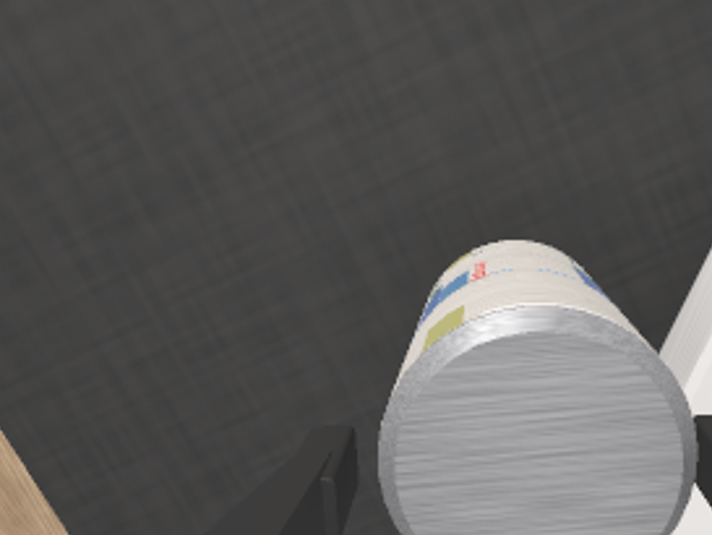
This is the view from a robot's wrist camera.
So how far away from us is the can near (533, 431) in this picture?
14 centimetres

How far is it from the can near (533, 431) over to the spot at (311, 317)?
14 centimetres

does the camera sit more than 36 centimetres from the spot at (311, 317)
Answer yes or no.
no

Compute the depth of the spot at (569, 116) in camera coordinates.
24 centimetres

How far into the scene is the spot at (580, 82), counting from the camera?
24 centimetres

From this vantage point, how far off is the spot at (1, 317)?
29 centimetres

In the actual world, the spot at (653, 56) is how far from the spot at (569, 116)?
3 centimetres

